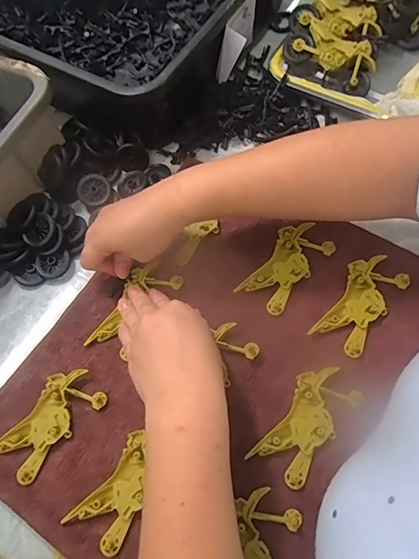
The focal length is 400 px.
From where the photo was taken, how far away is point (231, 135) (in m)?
0.48

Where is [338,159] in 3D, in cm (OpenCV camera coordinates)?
(9.9, -9.2, 30.2)

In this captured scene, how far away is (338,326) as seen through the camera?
0.37 meters

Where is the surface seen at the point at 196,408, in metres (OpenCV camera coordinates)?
(-0.009, 0.086, 0.263)

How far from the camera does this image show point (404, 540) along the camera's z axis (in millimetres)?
212

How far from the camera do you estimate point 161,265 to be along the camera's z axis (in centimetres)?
41.3

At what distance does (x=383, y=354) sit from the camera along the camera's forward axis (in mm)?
357

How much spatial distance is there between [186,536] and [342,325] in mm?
222

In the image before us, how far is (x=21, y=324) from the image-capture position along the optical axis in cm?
41.2

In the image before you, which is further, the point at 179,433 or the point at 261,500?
the point at 261,500

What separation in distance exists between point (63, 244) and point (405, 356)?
14.06 inches

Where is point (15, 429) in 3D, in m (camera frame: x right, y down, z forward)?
(-0.175, 0.135, 0.357)

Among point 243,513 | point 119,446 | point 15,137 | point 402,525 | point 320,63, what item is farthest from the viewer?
point 320,63

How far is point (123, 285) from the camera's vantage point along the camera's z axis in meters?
0.40

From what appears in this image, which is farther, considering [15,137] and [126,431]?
[15,137]

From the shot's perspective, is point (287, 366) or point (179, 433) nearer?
point (179, 433)

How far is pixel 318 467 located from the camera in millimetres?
327

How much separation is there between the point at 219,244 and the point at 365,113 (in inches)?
9.30

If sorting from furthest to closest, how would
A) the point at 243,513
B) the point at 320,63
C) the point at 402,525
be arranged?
the point at 320,63
the point at 243,513
the point at 402,525

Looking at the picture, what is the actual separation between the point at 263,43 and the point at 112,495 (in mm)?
586

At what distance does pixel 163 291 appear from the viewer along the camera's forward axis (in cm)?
39.8

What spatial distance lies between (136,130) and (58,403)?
346 mm

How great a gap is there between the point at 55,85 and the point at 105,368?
36.0cm
